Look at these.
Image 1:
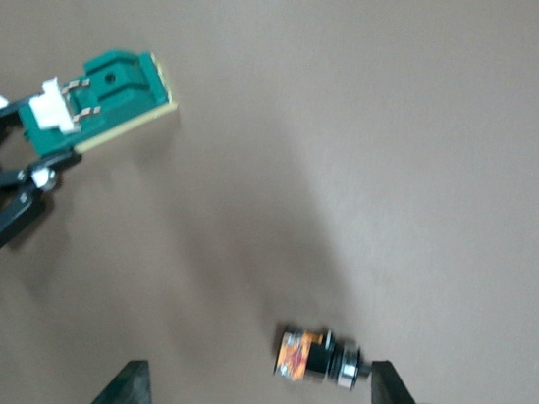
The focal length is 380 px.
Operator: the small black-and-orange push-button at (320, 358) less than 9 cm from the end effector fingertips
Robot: No.
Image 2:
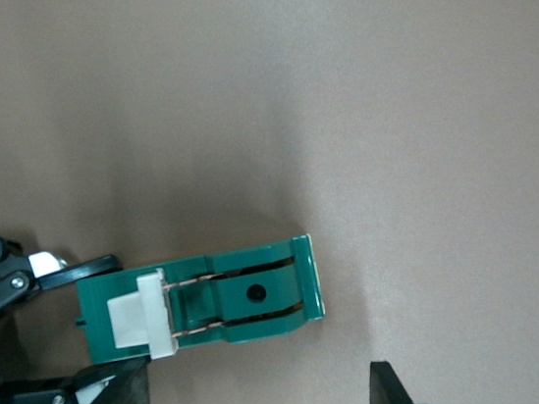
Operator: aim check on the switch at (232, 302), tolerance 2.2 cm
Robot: No.
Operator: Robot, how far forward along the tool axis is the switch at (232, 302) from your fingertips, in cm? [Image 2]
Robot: 0.9 cm.
